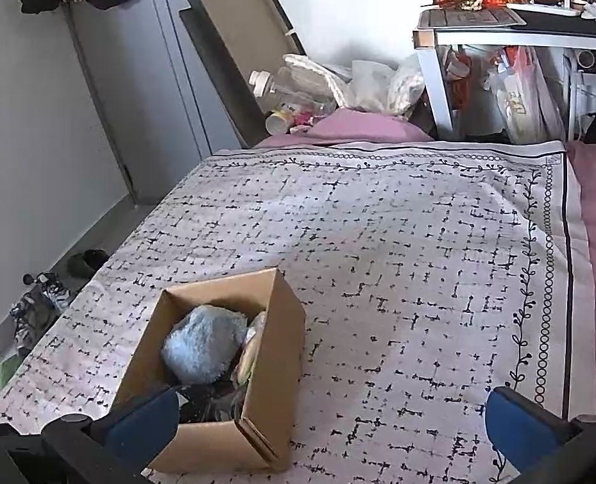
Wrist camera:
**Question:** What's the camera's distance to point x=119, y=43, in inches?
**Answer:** 63.1

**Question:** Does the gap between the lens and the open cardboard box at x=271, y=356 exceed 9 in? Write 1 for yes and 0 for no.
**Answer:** 1

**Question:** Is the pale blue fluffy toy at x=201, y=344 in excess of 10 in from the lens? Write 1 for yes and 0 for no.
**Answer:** 1

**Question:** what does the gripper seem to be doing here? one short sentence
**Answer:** it looks like it's putting things into or taking them out of a cardboard box on a bed.

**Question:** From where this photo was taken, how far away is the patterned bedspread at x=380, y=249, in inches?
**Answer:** 25.3

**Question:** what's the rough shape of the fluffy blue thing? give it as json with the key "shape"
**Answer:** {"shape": "round"}

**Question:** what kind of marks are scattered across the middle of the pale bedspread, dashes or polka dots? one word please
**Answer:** dashes

